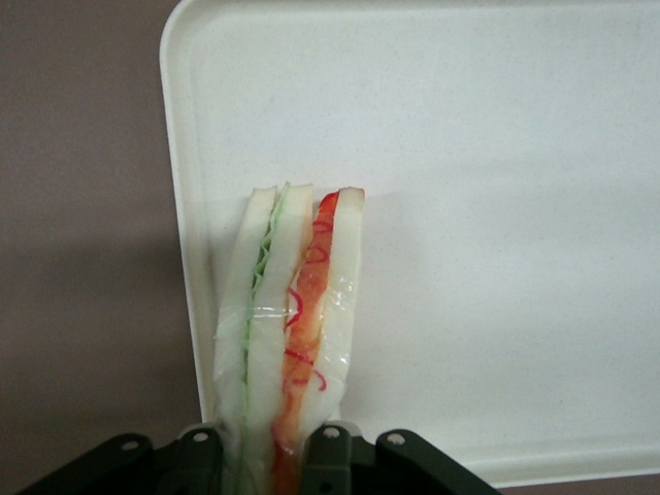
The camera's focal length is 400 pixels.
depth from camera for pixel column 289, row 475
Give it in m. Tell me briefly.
Its depth is about 0.111 meters.
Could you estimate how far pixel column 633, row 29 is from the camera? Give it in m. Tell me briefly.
Pixel column 633, row 29 sits about 0.204 meters away.
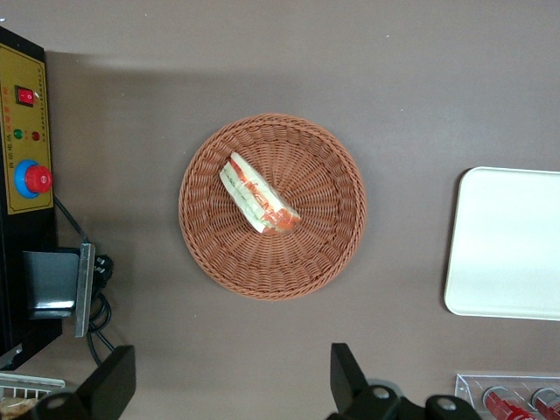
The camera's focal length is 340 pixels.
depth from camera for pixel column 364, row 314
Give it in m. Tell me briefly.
Its depth is about 0.612 meters.
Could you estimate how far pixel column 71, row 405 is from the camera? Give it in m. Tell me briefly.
Pixel column 71, row 405 sits about 0.099 meters away.
